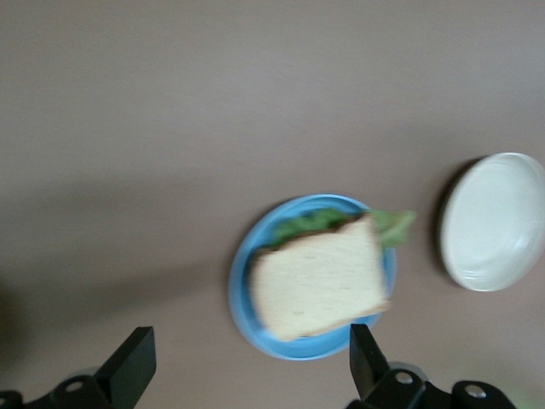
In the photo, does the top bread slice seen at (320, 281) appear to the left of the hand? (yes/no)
No.
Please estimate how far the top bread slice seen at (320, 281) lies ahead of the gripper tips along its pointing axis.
About 18.9cm.
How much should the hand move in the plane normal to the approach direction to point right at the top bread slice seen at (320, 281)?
Right: 5.9cm; down: 3.3cm.
